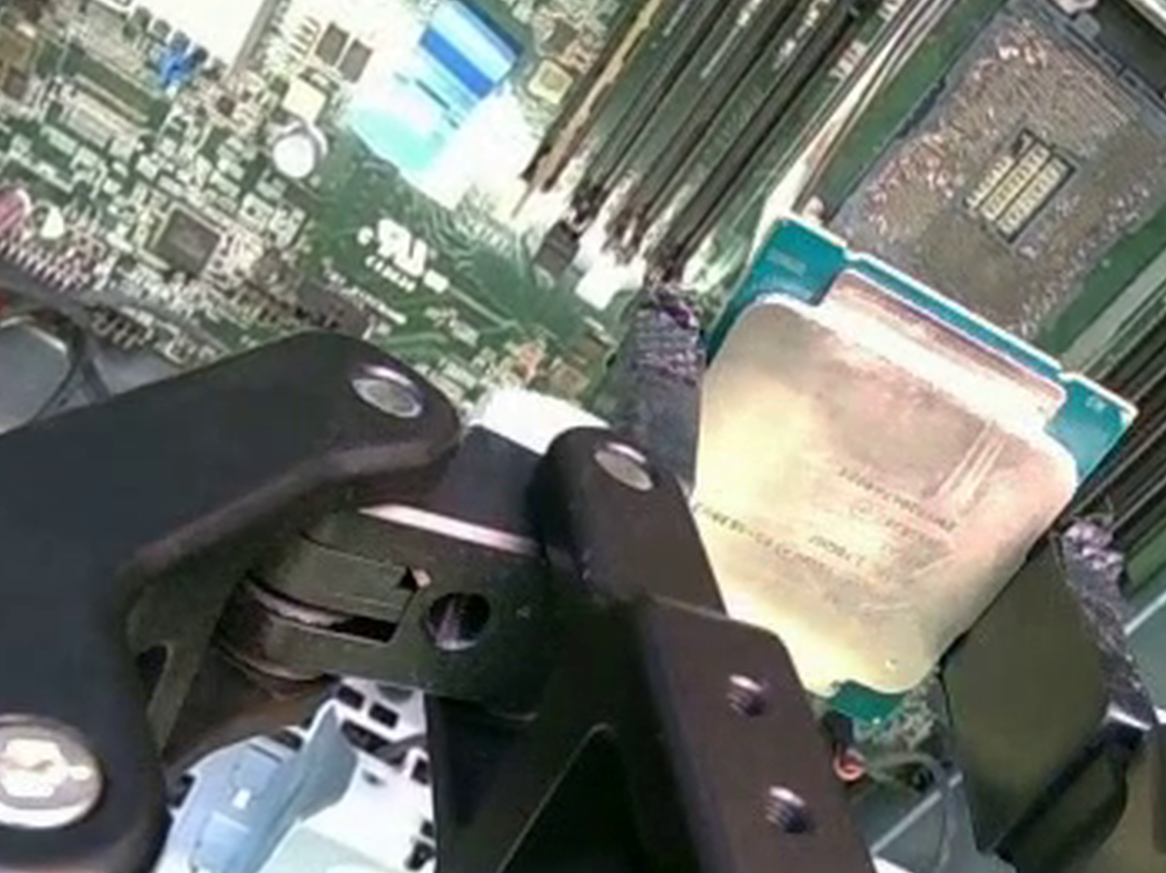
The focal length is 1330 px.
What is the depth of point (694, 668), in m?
0.09
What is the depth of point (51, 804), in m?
0.06
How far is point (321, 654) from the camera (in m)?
0.10
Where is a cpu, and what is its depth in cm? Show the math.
Position in the image: (861, 511)
Opposite edges: (702, 387), (1014, 572)
Span in the image = sqrt((1014 - 702)^2 + (572 - 387)^2) = 363 px
Real span: about 4.2 cm
Distance = focal length * real span / span in the image = 1330 * 4.2 / 363 = 15.4 cm
